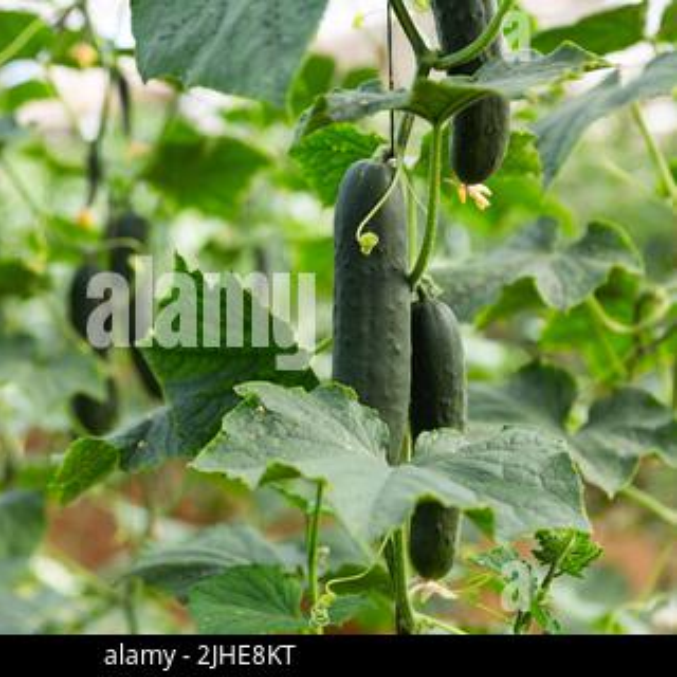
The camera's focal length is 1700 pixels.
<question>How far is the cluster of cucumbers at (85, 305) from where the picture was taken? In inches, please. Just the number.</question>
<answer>54.5</answer>
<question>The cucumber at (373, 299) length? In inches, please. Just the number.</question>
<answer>5.8</answer>
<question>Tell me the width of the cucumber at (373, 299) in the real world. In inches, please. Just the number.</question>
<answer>1.5</answer>
